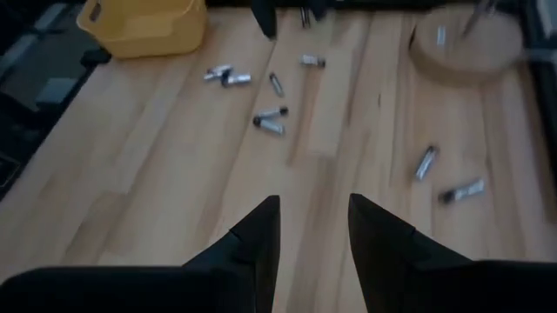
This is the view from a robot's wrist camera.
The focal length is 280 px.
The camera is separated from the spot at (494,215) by 12.5 inches.
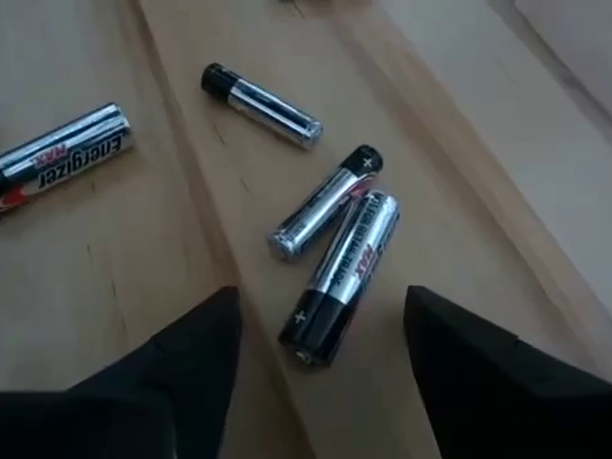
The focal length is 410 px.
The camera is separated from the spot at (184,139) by 5.2 inches.
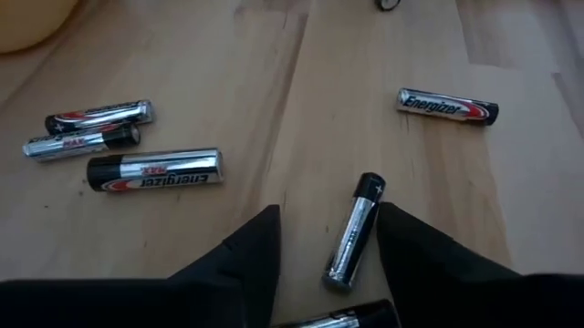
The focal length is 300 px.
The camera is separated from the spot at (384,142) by 5.2 inches.
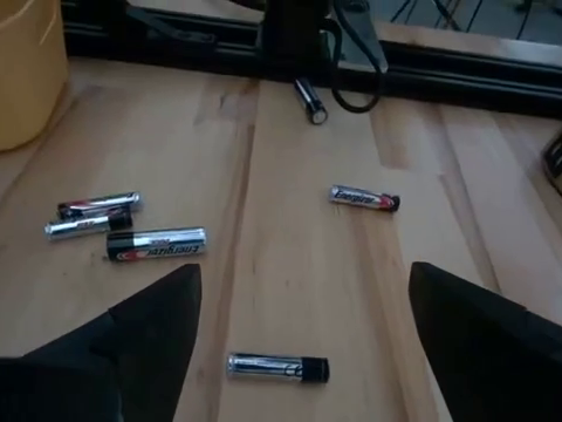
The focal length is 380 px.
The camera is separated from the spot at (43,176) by 8.8 inches.
